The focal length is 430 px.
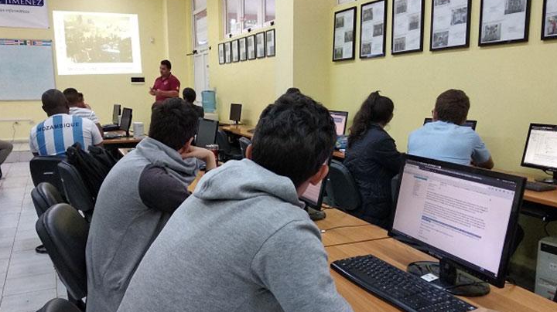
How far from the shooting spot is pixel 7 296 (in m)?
2.70

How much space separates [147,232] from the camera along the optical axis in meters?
1.61

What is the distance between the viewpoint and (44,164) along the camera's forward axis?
3.22m

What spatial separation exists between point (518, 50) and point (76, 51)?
752 centimetres

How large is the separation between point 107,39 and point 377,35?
234 inches

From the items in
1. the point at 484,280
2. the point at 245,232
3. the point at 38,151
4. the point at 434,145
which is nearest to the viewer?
the point at 245,232

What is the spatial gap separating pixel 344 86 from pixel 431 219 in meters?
3.64

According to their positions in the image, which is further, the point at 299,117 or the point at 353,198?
the point at 353,198

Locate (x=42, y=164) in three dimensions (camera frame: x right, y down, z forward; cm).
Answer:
(-177, 7, 322)

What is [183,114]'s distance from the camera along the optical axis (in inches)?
71.8

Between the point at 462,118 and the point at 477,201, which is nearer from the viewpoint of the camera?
the point at 477,201

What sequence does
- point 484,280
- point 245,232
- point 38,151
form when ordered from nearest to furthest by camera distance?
1. point 245,232
2. point 484,280
3. point 38,151

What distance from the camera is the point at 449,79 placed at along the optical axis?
3.52 metres

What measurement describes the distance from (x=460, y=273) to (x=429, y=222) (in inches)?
8.4

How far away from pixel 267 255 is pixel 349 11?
425 centimetres

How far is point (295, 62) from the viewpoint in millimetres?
4838

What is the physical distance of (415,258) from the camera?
1528 millimetres

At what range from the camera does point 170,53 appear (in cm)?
854

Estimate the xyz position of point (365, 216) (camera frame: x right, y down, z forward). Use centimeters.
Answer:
(54, 38, 268)

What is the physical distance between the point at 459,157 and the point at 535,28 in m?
1.11

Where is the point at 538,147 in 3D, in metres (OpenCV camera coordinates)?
(1.67, -0.05, 2.75)

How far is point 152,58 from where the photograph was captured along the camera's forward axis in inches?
339

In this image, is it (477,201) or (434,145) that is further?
(434,145)
